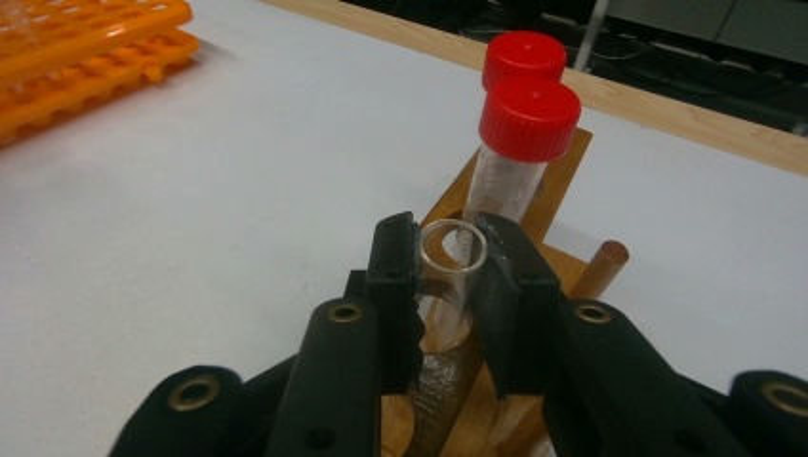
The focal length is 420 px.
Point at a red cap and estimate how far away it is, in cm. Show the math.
Pixel: (530, 109)
Edges: (483, 109), (574, 129)
Apparent span = √((574 - 483)² + (129 - 109)²) = 93 px
Physical span ≈ 2.0 cm
Depth = focal length · physical span / apparent span = 420 · 2.0 / 93 = 9.0 cm
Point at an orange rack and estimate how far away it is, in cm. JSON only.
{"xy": [84, 48], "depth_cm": 28.0}
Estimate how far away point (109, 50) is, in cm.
29.2
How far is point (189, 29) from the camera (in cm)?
40.0
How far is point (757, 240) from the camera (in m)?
0.240
